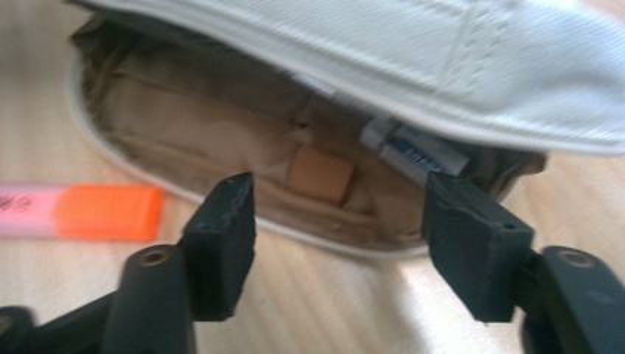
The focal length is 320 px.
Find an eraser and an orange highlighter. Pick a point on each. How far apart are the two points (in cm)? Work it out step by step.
Eraser: pixel (322, 171), depth: about 13.9 cm
Orange highlighter: pixel (86, 211), depth: about 13.9 cm
Gap across the image: about 10.4 cm
Depth gap = 13.9 - 13.9 = 0.0 cm
Total distance = sqrt(gap across the image^2 + depth gap^2) = sqrt(10.4^2 + 0.0^2) = 10.4 cm
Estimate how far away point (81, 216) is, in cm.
13.8
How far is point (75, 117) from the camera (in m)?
0.176
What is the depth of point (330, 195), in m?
0.138
